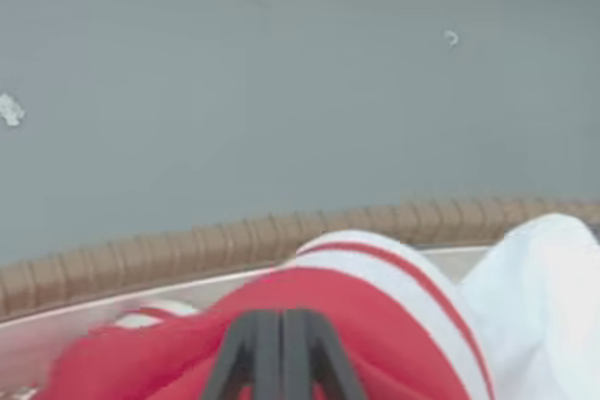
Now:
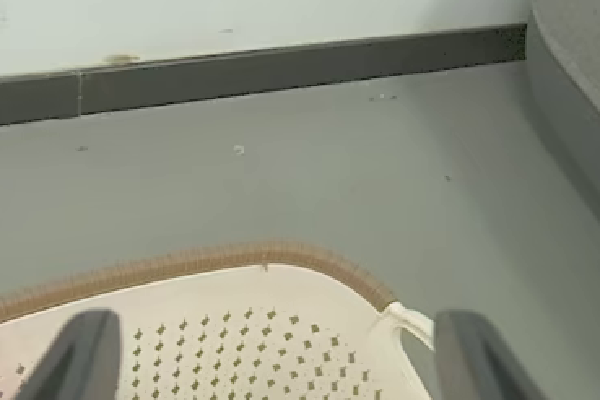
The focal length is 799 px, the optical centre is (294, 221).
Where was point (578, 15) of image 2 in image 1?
out of view
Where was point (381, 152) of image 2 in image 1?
out of view
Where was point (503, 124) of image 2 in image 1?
out of view
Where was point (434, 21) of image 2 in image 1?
out of view
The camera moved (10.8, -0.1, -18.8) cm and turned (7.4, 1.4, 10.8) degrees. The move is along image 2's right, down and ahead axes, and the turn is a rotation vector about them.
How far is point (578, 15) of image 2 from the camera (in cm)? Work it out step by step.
Match in image 1: out of view, so can't triangulate
Estimated depth ≈ 59.8 cm
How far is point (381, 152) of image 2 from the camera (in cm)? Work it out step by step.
Match in image 1: out of view, so can't triangulate
Estimated depth ≈ 68.4 cm
